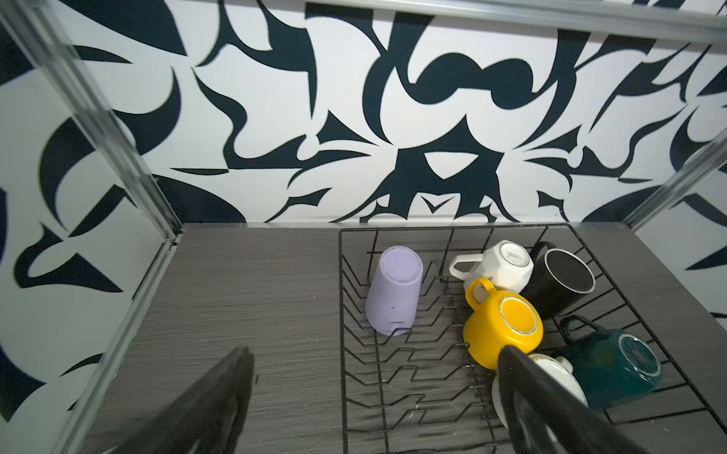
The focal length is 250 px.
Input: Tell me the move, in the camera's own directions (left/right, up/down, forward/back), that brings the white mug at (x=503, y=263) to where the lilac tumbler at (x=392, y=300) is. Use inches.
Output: 6.9 inches left; 1.6 inches down; 1.6 inches back
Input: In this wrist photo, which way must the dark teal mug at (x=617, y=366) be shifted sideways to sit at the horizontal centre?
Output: left
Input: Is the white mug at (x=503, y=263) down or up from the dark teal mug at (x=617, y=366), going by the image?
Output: up
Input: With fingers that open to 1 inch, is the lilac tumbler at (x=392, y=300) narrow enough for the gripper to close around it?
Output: no
